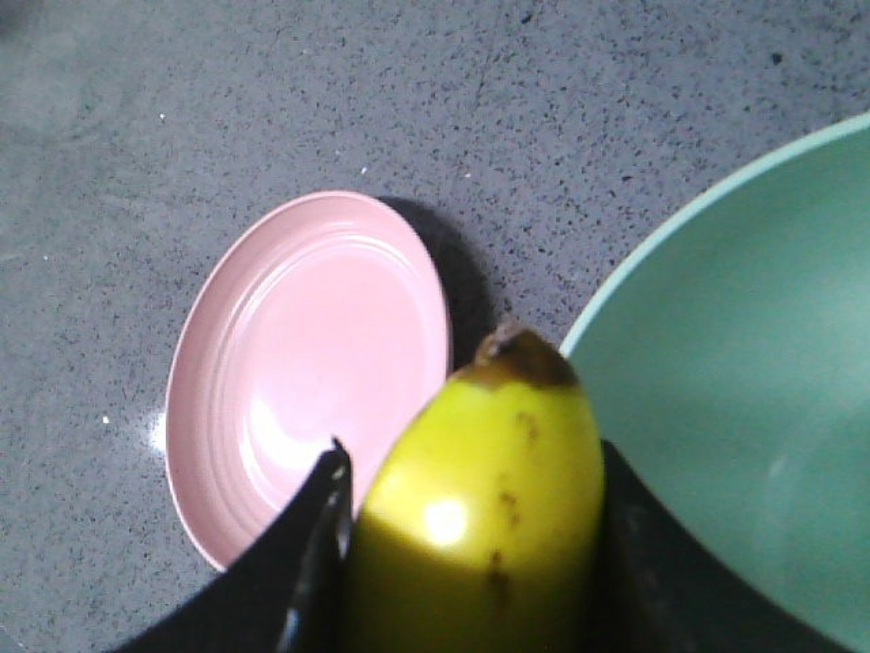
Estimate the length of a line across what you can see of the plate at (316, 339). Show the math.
True span ≈ 19.0 cm
Edges: (188, 533), (401, 218)
Span in the image = √((401 − 188)² + (533 − 218)²) = 380 px
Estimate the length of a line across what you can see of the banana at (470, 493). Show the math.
True span ≈ 3.0 cm
Edges: (375, 479), (600, 513)
Span in the image = √((600 − 375)² + (513 − 479)²) = 228 px
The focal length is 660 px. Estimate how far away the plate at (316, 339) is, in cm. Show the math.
Depth = focal length × true span / span in the image = 660 × 19.0 / 380 = 33.0 cm
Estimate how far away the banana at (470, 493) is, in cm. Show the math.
Depth = focal length × true span / span in the image = 660 × 3.0 / 228 = 8.7 cm
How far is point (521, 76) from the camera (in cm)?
33.6
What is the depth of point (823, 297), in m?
0.190
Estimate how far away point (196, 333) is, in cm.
39.5
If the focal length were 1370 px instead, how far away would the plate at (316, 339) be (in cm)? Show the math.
Depth = focal length × true span / span in the image = 1370 × 19.0 / 380 = 68.5 cm
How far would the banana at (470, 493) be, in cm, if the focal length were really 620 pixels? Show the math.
Depth = focal length × true span / span in the image = 620 × 3.0 / 228 = 8.2 cm
